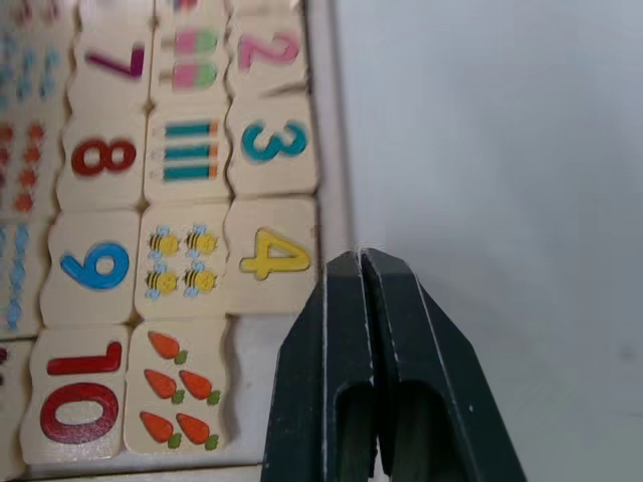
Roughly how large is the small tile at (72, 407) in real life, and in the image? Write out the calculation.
Actual size ≈ 3.5 cm
Edge pixels: (69, 461), (78, 329)
Size in pixels = √((78 − 69)² + (461 − 329)²) = 132 px
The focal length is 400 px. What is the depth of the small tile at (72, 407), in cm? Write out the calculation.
Distance from the camera = focal length × actual size / size in pixels = 400 × 3.5 / 132 = 10.6 cm
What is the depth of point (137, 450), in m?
0.10
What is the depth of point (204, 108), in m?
0.13
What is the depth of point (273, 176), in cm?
12.3
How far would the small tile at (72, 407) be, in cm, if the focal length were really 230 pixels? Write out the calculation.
Distance from the camera = focal length × actual size / size in pixels = 230 × 3.5 / 132 = 6.1 cm
